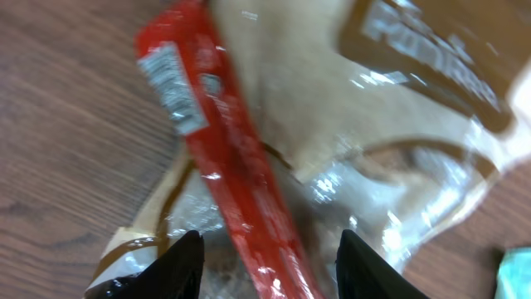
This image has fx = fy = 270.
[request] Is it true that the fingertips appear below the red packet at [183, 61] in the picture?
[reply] Yes.
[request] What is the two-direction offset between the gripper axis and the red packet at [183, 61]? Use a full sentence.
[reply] The sideways and vertical offset from the gripper's axis to the red packet at [183, 61] is 28 millimetres to the left and 58 millimetres up.
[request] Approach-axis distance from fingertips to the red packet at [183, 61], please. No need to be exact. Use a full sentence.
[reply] The forward offset of the red packet at [183, 61] from the gripper's fingertips along the tool axis is 27 millimetres.
